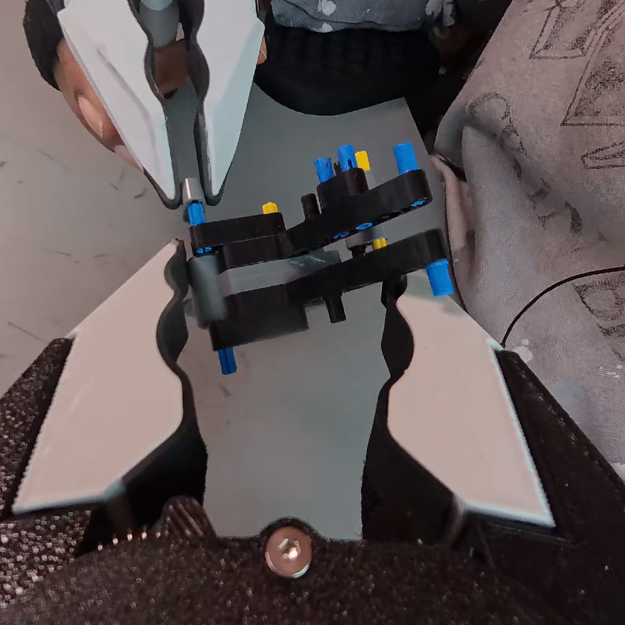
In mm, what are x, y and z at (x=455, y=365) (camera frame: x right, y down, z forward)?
(30, 11, 89)

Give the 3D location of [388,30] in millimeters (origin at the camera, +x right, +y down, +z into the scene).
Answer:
(59, -224, 313)

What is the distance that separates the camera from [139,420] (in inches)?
2.85

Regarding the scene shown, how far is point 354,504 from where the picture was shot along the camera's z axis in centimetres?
18.8

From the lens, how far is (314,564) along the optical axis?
5.3 cm

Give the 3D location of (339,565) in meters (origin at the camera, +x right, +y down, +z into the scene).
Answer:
(0.003, 0.031, 0.053)

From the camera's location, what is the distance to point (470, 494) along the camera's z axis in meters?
0.066

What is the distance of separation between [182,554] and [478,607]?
0.036m

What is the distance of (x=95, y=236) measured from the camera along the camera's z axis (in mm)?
191

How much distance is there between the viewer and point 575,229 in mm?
227

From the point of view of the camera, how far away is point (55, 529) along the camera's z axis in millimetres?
57

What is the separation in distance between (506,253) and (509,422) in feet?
0.633

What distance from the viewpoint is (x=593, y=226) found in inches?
8.63

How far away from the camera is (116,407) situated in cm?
7.4
